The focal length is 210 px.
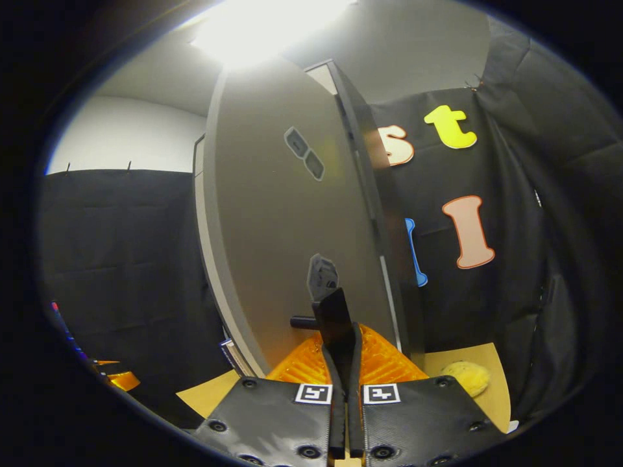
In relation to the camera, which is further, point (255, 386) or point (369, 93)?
point (369, 93)

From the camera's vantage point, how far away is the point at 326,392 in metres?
0.061

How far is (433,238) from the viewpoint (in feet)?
2.389

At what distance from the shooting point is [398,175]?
0.800m

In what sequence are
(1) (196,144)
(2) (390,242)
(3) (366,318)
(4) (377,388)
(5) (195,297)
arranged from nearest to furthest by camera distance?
1. (4) (377,388)
2. (3) (366,318)
3. (2) (390,242)
4. (1) (196,144)
5. (5) (195,297)

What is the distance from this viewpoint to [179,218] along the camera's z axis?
123.3 cm

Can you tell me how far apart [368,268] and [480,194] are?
0.746 m

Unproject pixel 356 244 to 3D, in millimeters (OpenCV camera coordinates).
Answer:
(55, 15, 251)

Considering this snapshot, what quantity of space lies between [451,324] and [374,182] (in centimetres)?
83.0

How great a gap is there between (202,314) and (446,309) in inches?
55.72

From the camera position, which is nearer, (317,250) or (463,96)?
(317,250)

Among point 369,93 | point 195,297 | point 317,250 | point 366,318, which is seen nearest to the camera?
point 317,250

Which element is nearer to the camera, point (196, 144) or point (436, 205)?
point (196, 144)

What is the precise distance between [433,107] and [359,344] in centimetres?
113.9

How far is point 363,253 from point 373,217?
79 mm

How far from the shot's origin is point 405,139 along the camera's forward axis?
2.577ft

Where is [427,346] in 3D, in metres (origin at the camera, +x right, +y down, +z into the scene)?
(0.514, 0.599, 0.721)

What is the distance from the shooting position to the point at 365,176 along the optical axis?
12.12 inches

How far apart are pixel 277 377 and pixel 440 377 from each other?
0.078 meters

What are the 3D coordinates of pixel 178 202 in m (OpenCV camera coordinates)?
(-0.954, -0.251, 1.251)

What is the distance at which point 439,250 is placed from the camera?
0.716 meters

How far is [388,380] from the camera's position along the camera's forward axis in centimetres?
7.0

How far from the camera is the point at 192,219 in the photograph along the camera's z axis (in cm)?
130.7
